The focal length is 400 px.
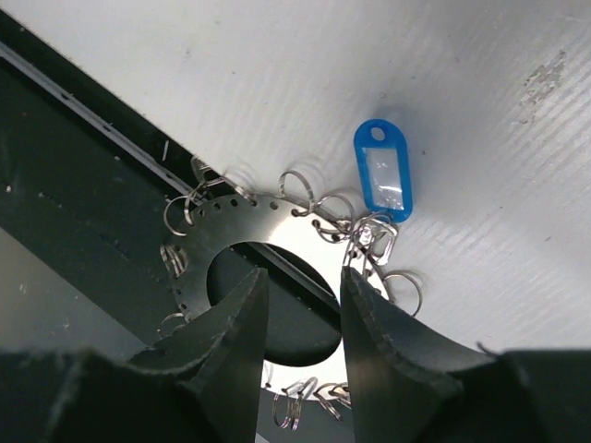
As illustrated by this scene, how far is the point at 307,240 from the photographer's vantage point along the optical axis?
199 mm

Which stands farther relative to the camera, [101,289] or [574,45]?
[101,289]

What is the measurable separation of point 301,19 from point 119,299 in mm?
228

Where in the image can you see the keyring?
(211, 235)

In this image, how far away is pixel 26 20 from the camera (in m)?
0.214

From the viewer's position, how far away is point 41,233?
0.292 metres

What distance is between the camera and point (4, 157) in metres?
0.271

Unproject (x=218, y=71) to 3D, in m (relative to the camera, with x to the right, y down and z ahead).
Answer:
(-0.035, -0.068, 0.182)

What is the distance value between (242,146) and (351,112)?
57 millimetres

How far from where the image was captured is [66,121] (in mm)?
238

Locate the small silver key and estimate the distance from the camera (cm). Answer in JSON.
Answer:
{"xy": [374, 237], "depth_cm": 18.6}

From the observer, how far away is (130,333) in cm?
30.2

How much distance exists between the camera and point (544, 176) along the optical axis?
14.7 centimetres

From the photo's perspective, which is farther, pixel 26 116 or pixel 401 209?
pixel 26 116

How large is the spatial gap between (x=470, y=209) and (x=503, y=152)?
26mm

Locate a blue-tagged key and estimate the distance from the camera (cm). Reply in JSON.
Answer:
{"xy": [383, 170], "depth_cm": 16.4}

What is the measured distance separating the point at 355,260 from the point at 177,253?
11.2 centimetres

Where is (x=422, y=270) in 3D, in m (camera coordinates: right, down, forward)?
(0.059, 0.023, 0.184)

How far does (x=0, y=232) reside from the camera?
0.315 m
